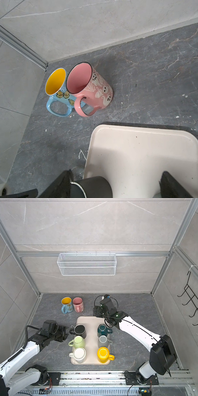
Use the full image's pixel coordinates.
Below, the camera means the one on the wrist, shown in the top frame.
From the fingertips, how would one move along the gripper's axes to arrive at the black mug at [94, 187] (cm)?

4.1 cm left, 16.6 cm down, 9.3 cm forward

